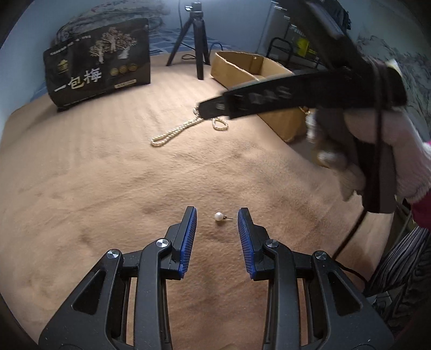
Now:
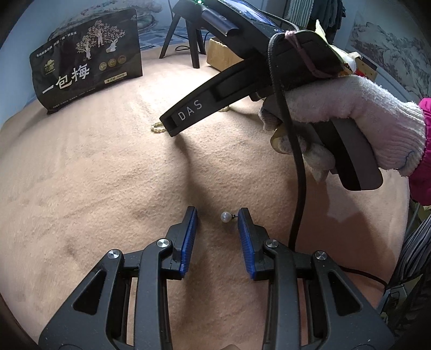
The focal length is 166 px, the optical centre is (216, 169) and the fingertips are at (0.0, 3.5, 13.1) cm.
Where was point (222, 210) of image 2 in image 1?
[216, 211]
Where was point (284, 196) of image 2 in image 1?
[267, 202]
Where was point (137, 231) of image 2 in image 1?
[147, 224]
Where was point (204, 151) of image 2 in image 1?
[204, 161]
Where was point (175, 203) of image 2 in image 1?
[178, 203]
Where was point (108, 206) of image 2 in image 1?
[122, 202]
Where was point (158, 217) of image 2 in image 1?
[165, 213]
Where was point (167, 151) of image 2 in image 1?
[173, 159]
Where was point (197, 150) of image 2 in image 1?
[198, 160]
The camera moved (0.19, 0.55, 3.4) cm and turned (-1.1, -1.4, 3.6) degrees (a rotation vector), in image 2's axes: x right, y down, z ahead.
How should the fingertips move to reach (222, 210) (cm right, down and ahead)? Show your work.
In image 1: (216, 211)
Lens distortion: small
With the camera's turn undone = (216, 211) rotated by (1.1, 1.4, -3.6) degrees = (223, 207)
Shift in y = 207 − 210 = -3 px, too small to triangulate
Estimated depth ≈ 13.0 cm
Right of the camera = (x − centre x) × depth ÷ focal length = (222 − 216) × 13.0 ÷ 166 = 0.5 cm
Down from the camera = (y − centre y) × depth ÷ focal length = (210 − 169) × 13.0 ÷ 166 = 3.2 cm
From the fingertips = (right, down, depth) − fingertips = (0.5, 3.2, 13.0) − (0.0, 3.5, 13.1) = (0.5, -0.3, -0.1) cm
If I closed now, would that point be between the fingertips? yes
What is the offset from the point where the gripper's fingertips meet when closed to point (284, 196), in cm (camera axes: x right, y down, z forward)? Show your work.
In image 1: (267, 202)
Lens distortion: small
With the camera's turn undone = (267, 202) rotated by (1.1, 1.4, -3.6) degrees = (273, 196)
Shift in x = 273 − 284 = -11 px
Pixels from centre = 273 − 216 = 57 px
Depth = (focal length × move right − pixels from centre × move ahead) ÷ shift = (166 × 0.19 − 57 × 3.4) ÷ (-11) = (31.54 − 193.8) ÷ (-11) = -162.26 ÷ (-11) = 14.8 cm
Right of the camera ≈ 6.4 cm
Down from the camera ≈ 2.5 cm
From the fingertips = (right, down, depth) − fingertips = (6.4, 2.5, 14.8) − (0.0, 3.5, 13.1) = (6.4, -1.0, 1.7) cm
If I closed now, would that point be between the fingertips? no
